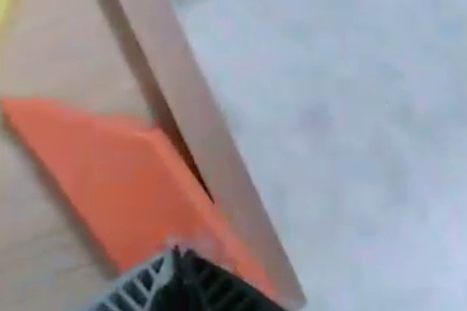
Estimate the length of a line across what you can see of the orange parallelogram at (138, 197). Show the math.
Physical span ≈ 2.7 cm
Opposite edges: (90, 234), (186, 162)
Apparent span = sqrt((186 - 90)^2 + (234 - 162)^2) = 120 px
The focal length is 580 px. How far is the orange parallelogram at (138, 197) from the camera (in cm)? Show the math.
Depth = focal length * physical span / apparent span = 580 * 2.7 / 120 = 13.1 cm
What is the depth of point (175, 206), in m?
0.13
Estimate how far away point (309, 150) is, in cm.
13.5
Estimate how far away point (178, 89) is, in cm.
12.6
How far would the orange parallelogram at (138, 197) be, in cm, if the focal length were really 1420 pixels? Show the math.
Depth = focal length * physical span / apparent span = 1420 * 2.7 / 120 = 32.0 cm
